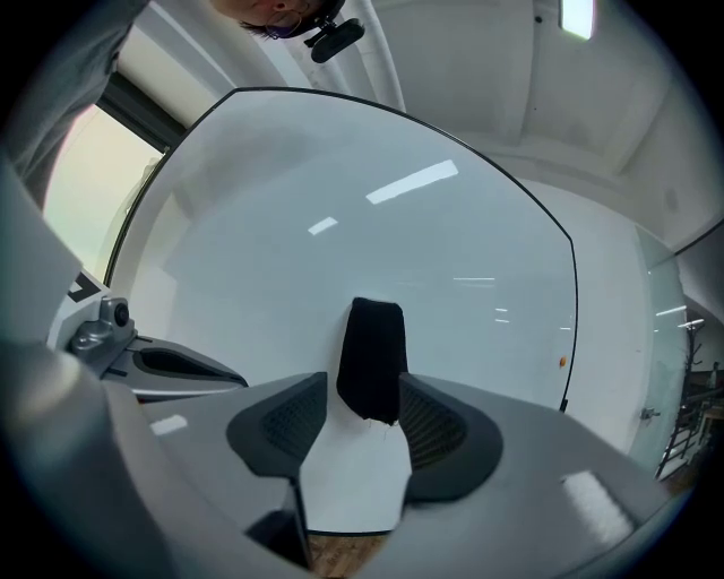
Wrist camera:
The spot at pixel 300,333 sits 197 millimetres from the camera.
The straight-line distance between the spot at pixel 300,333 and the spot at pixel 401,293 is 140 millimetres.
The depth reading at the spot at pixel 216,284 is 183 millimetres.
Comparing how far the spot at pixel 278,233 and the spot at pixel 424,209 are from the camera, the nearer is the spot at pixel 278,233.
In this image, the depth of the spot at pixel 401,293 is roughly 229 millimetres.
